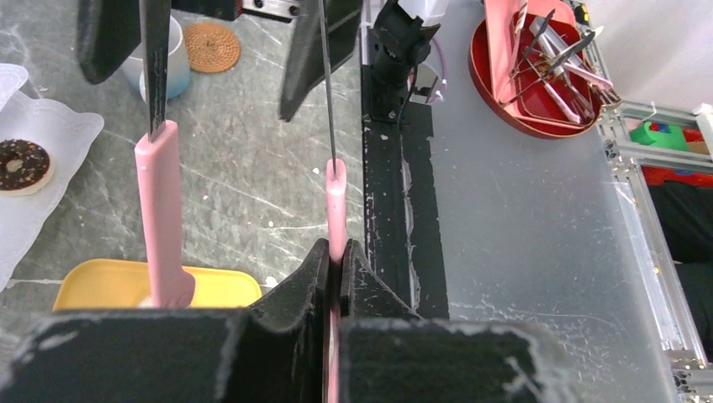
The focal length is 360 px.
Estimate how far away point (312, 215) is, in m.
0.522
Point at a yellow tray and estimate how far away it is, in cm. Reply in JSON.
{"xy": [105, 283], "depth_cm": 42.4}
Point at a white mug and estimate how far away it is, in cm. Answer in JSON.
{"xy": [179, 66], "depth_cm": 49.2}
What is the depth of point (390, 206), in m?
0.556
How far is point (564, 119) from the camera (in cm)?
69.9
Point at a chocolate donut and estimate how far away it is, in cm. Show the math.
Location: (23, 155)
Endpoints: (25, 140), (25, 190)
Size in pixels = 190 − 140 = 50 px
Physical size ≈ 6.1 cm
Distance from the camera = focal length × physical size ÷ size in pixels = 360 × 6.1 ÷ 50 = 43.9 cm
